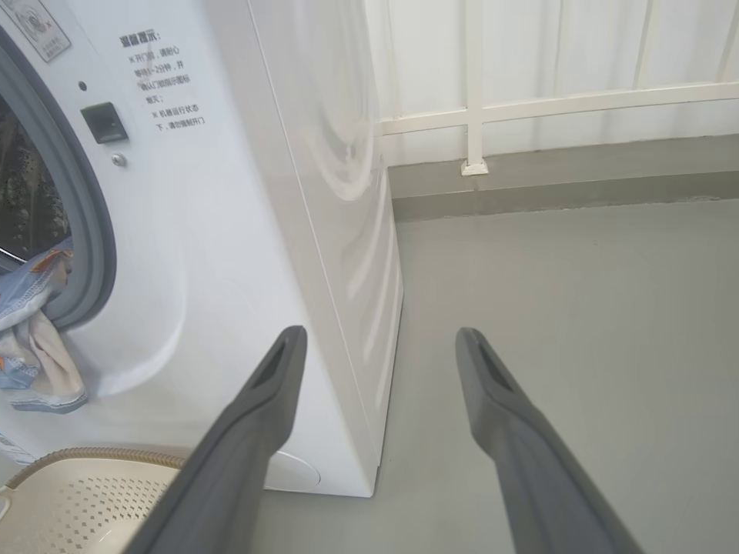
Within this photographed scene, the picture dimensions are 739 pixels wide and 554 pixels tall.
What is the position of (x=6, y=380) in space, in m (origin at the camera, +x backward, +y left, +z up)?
(-0.322, 0.326, -0.093)

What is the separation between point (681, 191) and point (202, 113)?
1.06 meters

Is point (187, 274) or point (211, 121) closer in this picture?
point (211, 121)

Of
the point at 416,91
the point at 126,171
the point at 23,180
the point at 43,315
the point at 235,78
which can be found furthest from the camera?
the point at 416,91

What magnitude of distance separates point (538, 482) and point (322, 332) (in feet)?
0.79

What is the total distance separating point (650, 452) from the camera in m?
0.44

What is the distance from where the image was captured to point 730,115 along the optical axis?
0.93m

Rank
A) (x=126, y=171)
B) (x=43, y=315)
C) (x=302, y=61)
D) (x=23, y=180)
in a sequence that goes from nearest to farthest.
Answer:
1. (x=126, y=171)
2. (x=302, y=61)
3. (x=43, y=315)
4. (x=23, y=180)

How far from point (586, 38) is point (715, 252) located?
21.61 inches

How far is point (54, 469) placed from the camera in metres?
0.42

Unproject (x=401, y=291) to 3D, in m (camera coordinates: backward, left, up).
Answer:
(-0.721, -0.061, -0.029)

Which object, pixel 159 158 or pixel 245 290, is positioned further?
pixel 245 290

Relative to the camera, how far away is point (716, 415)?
456 mm

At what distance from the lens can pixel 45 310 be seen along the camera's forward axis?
332 mm

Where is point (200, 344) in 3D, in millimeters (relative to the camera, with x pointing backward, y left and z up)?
(-302, 137, -55)

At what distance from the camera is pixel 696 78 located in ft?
2.80

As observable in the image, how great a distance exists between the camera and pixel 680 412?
469mm

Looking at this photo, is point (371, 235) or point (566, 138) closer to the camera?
point (371, 235)

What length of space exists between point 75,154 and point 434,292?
618mm

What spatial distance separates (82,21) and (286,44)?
115mm

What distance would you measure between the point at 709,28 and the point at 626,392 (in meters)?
0.87

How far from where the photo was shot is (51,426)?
0.44m

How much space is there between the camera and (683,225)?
790 mm
